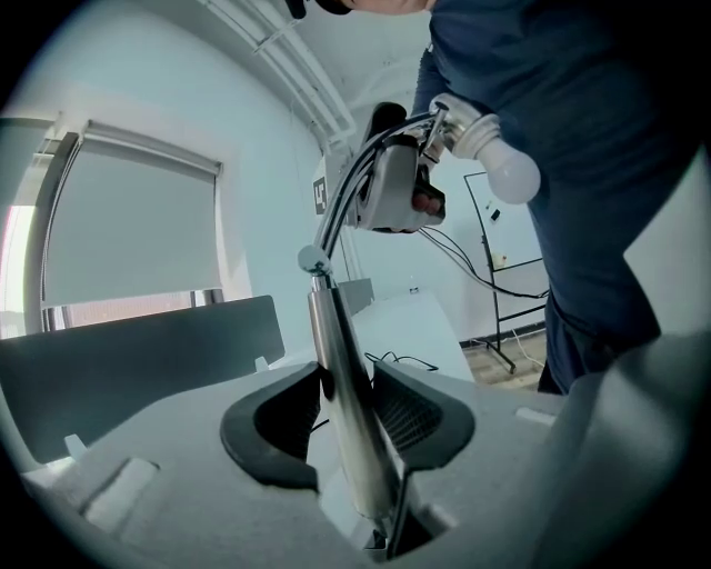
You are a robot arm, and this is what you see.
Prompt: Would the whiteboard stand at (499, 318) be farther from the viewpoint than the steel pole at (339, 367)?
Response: Yes

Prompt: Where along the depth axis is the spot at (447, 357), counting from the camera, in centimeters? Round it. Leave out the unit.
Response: 38

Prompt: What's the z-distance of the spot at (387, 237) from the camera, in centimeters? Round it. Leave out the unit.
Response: 173

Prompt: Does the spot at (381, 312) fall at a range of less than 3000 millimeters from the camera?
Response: Yes

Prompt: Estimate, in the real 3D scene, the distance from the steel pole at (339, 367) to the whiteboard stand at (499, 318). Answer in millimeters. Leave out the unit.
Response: 1913

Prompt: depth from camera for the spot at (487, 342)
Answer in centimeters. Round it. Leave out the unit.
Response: 146

